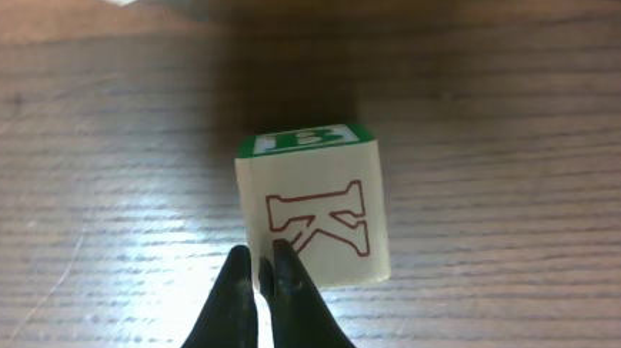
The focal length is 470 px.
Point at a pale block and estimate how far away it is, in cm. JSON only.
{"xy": [309, 169], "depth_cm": 10.5}
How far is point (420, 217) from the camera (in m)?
0.126
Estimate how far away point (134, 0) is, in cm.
12.4
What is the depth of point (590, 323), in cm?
12.6
